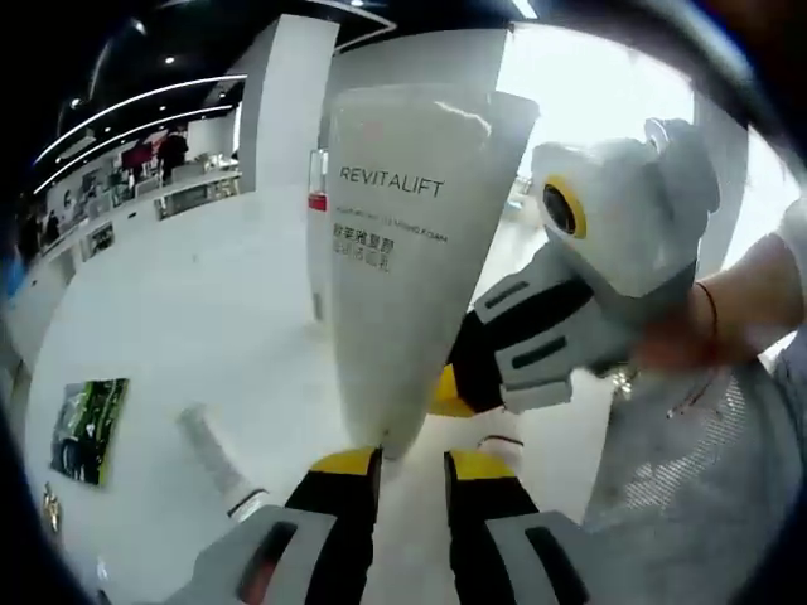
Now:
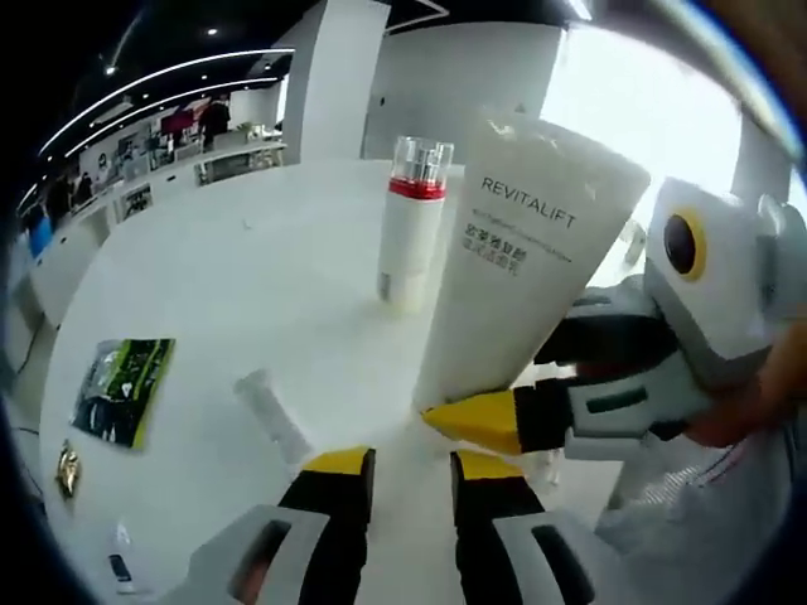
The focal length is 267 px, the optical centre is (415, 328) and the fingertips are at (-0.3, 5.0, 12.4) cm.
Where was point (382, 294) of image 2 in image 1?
[317, 315]
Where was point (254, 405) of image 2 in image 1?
[190, 439]
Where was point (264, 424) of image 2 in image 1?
[200, 458]
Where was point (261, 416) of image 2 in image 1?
[198, 451]
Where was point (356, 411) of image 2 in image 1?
[290, 439]
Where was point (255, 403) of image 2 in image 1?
[191, 437]
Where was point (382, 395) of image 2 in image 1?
[315, 420]
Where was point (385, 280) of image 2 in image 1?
[316, 300]
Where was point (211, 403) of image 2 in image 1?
[160, 441]
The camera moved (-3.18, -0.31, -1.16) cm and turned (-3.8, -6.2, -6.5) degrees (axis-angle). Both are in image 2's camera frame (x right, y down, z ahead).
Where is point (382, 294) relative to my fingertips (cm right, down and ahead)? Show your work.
Same point in image 1: (317, 315)
Lens distortion: too large to triangulate
Depth by eye ≈ 25.6 cm
Right of the camera = (x - centre x) * depth / focal length = (382 - 415) * 25.6 / 267 = -3.2 cm
Down from the camera = (y - centre y) * depth / focal length = (294 - 328) * 25.6 / 267 = -3.3 cm
Offset = (right, down, depth) - fingertips = (-3.2, -3.3, 25.6) - (-0.3, 5.0, 12.4) = (-2.9, -8.3, 13.2) cm
Between the fingers? no
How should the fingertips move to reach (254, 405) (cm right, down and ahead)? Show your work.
Same point in image 1: (190, 439)
Lens distortion: too large to triangulate
Depth by eye ≈ 14.0 cm
Right of the camera ≈ -10.1 cm
Down from the camera ≈ 4.8 cm
Offset = (right, down, depth) - fingertips = (-10.1, 4.8, 14.0) - (-0.3, 5.0, 12.4) = (-9.8, -0.2, 1.6) cm
Between the fingers? no
